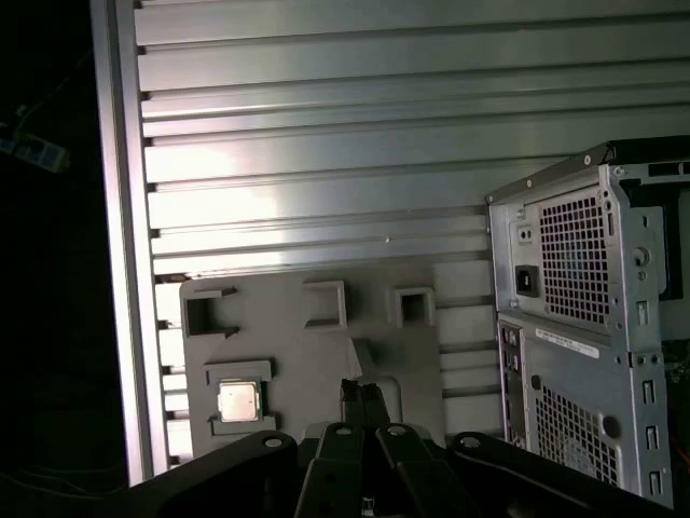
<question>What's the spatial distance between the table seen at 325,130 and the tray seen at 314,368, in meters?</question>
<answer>About 0.206 m apart.</answer>
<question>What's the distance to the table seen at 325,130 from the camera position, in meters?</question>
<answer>Maybe 0.370 m.</answer>
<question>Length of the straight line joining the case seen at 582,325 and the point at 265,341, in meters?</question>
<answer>Around 0.239 m.</answer>
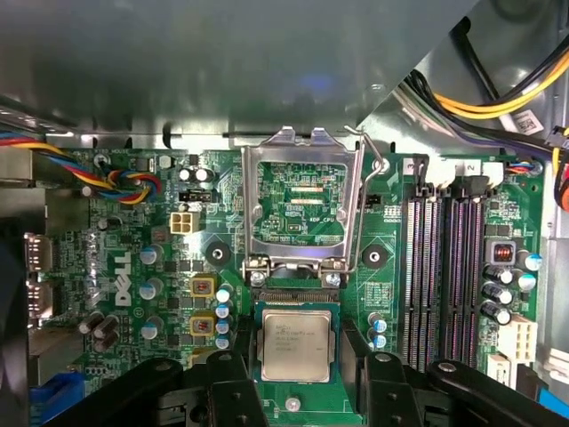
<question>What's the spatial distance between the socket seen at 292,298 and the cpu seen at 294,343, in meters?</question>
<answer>About 0.020 m apart.</answer>
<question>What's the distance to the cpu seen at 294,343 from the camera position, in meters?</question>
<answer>Maybe 0.154 m.</answer>
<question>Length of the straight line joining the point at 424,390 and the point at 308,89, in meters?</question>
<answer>Around 0.097 m.</answer>
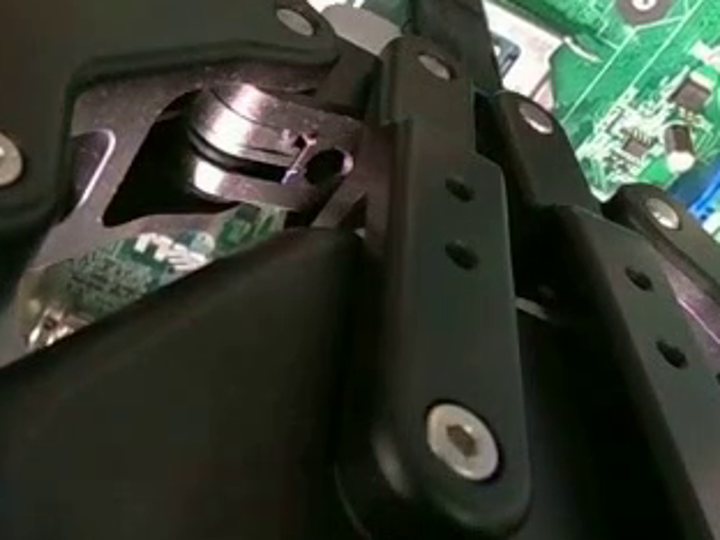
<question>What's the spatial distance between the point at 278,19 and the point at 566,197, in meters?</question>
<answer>About 0.045 m apart.</answer>
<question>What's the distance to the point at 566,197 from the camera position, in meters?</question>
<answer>Maybe 0.123 m.</answer>
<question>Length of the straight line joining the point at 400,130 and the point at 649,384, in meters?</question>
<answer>Around 0.039 m.</answer>
